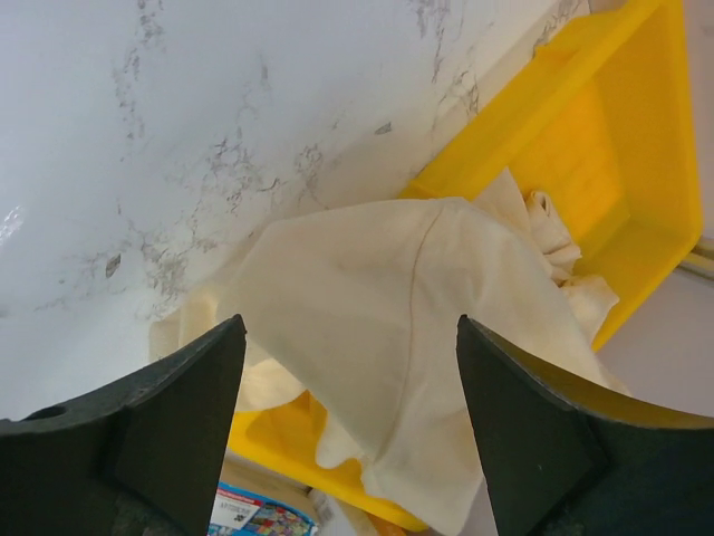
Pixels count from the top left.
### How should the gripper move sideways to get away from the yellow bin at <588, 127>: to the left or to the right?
left

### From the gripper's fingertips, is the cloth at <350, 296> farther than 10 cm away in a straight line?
no

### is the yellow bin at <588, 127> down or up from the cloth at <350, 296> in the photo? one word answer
up

